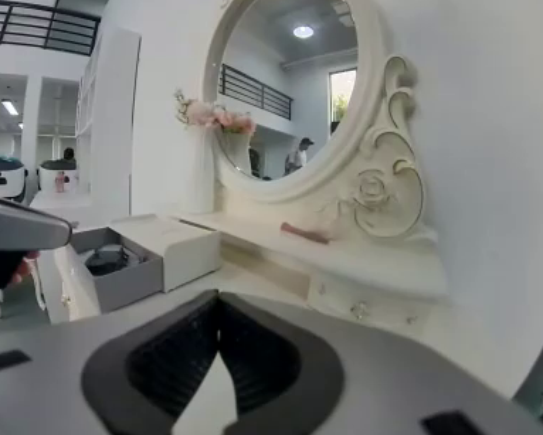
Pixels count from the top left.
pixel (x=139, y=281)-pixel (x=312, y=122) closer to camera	pixel (x=139, y=281)
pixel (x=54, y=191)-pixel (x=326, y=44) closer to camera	pixel (x=326, y=44)
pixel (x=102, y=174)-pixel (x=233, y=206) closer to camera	pixel (x=233, y=206)
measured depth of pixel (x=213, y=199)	0.559 metres
